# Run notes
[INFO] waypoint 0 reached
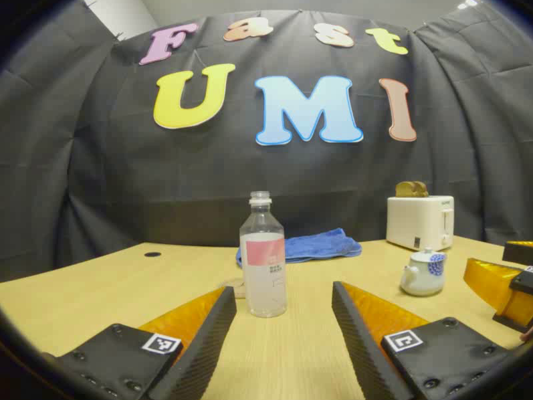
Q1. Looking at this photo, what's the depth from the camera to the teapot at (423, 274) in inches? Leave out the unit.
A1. 9.9

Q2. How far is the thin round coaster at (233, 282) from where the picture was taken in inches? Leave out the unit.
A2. 16.6

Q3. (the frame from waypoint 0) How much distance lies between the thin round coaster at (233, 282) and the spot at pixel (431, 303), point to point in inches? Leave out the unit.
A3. 15.1

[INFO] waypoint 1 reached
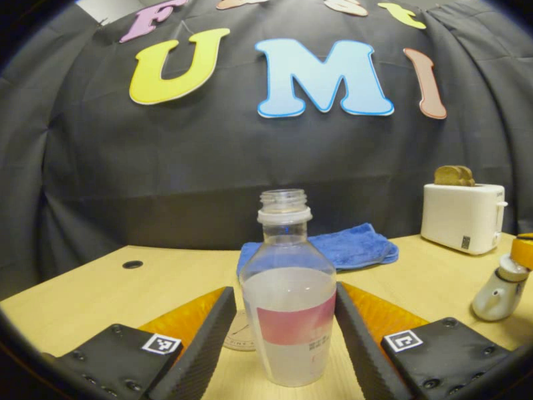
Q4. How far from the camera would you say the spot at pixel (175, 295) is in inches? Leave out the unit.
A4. 13.4

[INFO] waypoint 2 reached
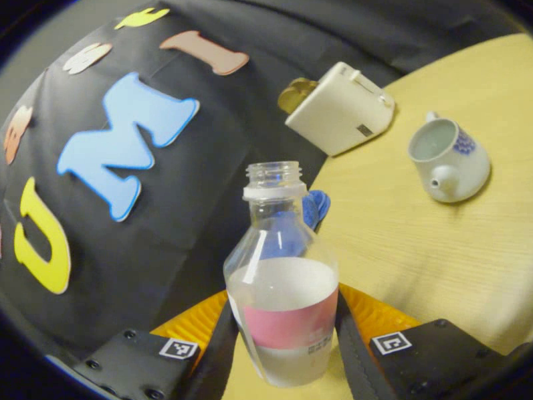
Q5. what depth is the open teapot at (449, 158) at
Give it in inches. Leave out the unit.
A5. 4.7

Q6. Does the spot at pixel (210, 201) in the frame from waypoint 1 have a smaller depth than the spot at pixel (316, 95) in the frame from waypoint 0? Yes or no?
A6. Yes.

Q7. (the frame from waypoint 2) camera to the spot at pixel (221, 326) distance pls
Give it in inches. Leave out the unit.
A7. 3.7

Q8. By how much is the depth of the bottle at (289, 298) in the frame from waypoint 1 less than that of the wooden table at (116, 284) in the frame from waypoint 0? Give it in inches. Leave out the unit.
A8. 10.1

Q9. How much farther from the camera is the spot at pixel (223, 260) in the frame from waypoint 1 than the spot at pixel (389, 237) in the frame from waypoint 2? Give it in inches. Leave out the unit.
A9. 12.0

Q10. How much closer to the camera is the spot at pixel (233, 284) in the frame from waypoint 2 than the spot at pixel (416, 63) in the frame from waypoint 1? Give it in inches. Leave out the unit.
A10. 13.9

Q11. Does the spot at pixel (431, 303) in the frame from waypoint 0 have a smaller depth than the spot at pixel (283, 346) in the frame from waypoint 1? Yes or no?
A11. No.

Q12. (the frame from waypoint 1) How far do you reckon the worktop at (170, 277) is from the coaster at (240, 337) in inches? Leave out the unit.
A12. 10.6

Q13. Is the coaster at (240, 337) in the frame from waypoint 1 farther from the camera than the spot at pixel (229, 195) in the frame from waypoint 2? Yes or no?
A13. No.

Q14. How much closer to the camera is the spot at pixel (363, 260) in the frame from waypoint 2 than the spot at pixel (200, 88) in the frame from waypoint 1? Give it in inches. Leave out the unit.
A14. 11.3

